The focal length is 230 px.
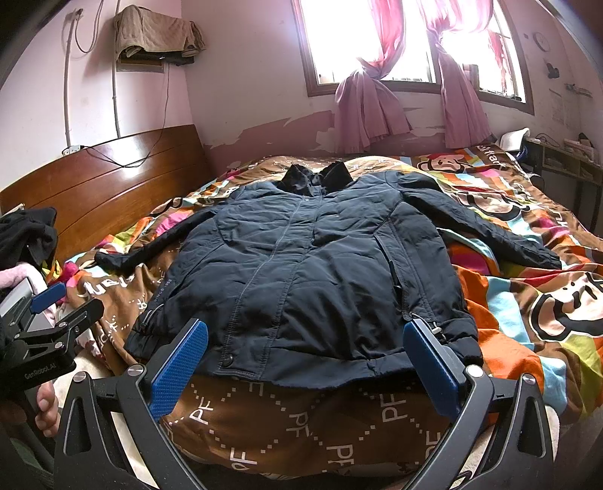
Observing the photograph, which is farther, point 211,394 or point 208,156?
point 208,156

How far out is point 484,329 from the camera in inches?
8.40

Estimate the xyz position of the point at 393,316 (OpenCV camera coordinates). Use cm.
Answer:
(9.0, 6.4, 21.6)

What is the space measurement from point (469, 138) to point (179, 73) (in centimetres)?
209.5

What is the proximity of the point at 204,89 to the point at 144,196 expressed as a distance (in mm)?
972

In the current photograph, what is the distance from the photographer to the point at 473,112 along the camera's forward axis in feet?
3.214

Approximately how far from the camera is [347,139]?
50.61 inches

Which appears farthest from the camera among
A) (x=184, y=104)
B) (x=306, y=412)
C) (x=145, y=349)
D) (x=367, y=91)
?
(x=184, y=104)

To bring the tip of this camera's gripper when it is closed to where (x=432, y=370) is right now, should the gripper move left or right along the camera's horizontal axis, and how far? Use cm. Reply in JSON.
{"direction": "right", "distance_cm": 5.1}

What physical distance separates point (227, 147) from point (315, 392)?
167.8 centimetres

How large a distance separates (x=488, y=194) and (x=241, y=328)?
78.6 centimetres

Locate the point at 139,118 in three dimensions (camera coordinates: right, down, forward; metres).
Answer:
(-0.966, -0.788, 0.933)

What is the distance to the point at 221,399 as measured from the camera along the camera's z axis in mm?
186

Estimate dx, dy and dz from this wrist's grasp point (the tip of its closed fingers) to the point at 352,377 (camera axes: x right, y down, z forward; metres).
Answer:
(0.041, 0.069, 0.046)

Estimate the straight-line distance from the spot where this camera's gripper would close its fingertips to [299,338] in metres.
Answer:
0.086

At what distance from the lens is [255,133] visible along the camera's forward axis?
4.683 ft

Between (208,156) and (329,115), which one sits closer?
(329,115)

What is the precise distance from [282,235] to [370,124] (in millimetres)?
1171

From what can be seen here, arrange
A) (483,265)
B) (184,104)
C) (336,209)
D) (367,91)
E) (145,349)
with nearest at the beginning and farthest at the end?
(145,349) → (483,265) → (336,209) → (367,91) → (184,104)

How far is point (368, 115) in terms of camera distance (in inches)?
46.01

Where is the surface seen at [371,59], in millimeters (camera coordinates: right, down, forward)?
(421, -1203, 1023)

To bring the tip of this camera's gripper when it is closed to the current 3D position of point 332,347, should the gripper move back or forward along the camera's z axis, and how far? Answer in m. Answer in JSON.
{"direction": "forward", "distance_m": 0.070}

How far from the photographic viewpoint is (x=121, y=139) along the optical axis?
0.792 metres

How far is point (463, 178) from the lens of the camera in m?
0.800

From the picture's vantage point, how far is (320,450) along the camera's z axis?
0.157 meters

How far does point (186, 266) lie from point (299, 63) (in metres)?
1.488

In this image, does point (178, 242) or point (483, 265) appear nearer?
point (483, 265)
